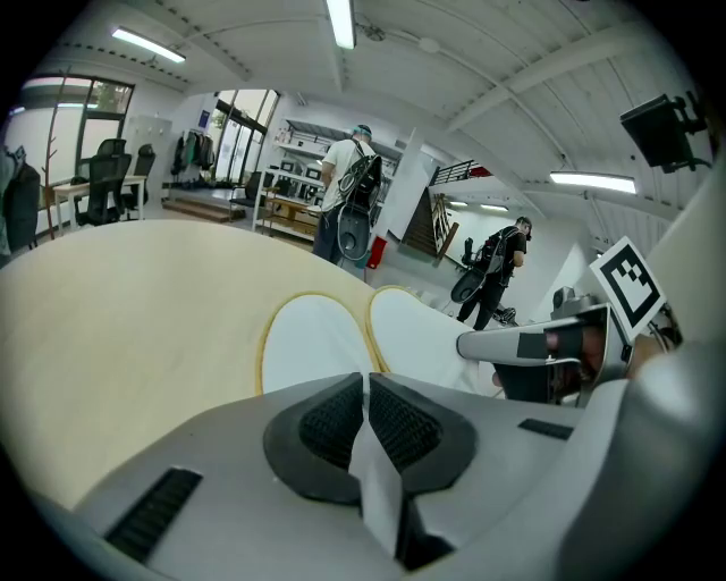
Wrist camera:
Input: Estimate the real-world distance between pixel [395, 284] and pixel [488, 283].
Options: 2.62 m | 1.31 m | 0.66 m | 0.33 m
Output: 1.31 m
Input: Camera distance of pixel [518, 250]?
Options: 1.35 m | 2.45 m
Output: 1.35 m
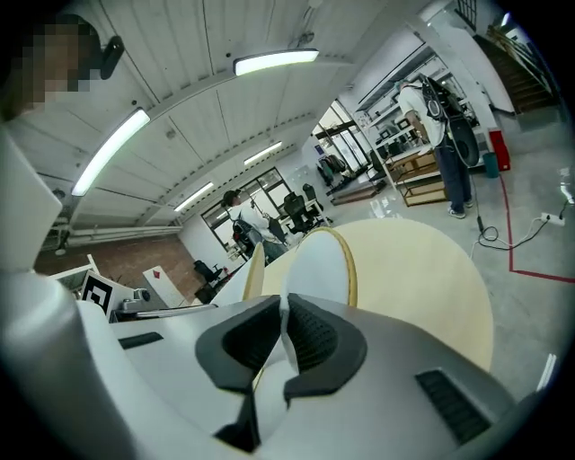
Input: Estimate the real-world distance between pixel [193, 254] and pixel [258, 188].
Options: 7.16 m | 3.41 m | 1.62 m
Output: 3.41 m
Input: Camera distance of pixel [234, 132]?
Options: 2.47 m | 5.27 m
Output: 2.47 m
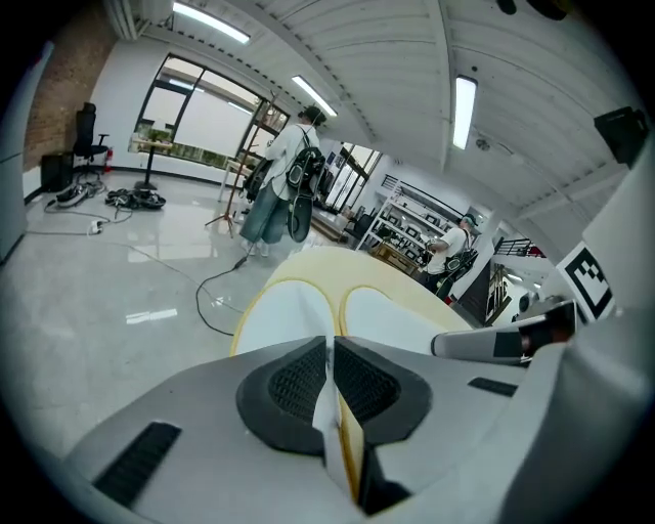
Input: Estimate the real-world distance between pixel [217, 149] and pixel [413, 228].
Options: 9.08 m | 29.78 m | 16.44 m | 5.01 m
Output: 5.01 m
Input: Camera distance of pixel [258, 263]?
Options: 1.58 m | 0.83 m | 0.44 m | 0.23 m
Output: 1.58 m
